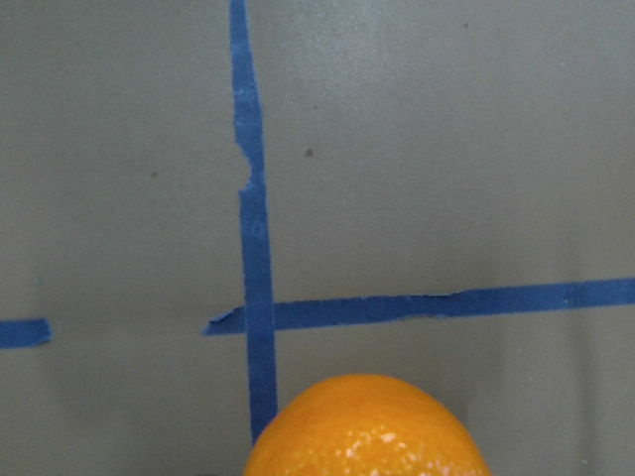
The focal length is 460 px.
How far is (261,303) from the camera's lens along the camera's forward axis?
165 mm

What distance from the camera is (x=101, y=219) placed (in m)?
0.162

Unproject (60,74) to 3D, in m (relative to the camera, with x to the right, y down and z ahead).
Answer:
(-0.091, -0.057, 0.162)

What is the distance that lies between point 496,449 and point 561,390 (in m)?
0.033

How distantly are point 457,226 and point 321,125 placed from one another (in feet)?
0.204

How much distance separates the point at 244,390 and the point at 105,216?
0.259ft

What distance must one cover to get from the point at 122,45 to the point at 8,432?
5.62 inches

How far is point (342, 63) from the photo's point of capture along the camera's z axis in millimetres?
167

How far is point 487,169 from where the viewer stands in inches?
6.68

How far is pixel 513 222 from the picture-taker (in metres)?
0.170

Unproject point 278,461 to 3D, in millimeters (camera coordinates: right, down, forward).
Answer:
(-11, 60, 122)

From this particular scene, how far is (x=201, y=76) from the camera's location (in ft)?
0.539

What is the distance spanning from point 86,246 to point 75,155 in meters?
0.033

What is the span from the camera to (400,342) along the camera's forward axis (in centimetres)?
16.7

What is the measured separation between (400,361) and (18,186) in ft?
0.491

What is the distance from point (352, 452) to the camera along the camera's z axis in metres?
0.116

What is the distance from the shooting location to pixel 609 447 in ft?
0.562

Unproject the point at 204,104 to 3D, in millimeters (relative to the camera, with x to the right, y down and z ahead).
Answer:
(-41, -47, 164)
